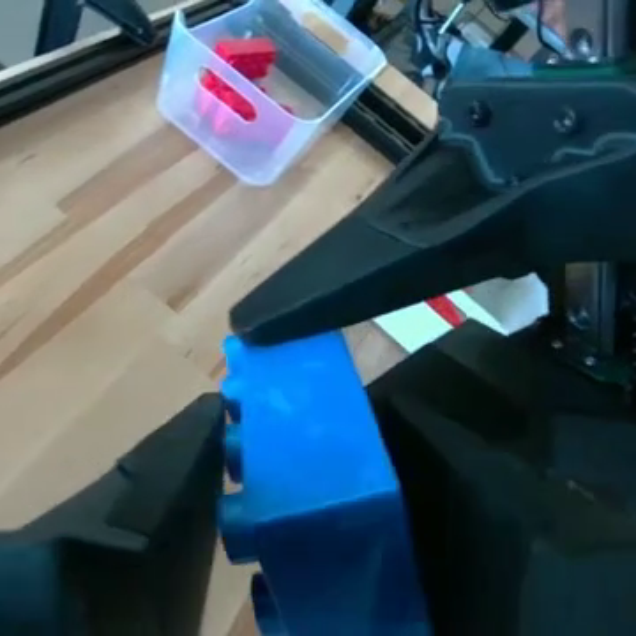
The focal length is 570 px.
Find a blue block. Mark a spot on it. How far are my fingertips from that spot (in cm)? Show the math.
Where the fingertips would meet: at (311, 423), depth ≈ 11.0 cm
Blue block: at (299, 458), depth ≈ 8.9 cm
Ahead = object depth - fingertip depth = 8.9 - 11.0 = -2.1 cm
Right of the fingertips ≈ -0.4 cm
Down from the fingertips ≈ 0.2 cm
Total distance = √(ahead² + right² + down²) = √((-2.1)² + (-0.4)² + 0.2²) = 2.1 cm
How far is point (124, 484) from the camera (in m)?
0.070
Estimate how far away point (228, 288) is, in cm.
41.4
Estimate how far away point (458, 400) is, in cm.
12.3
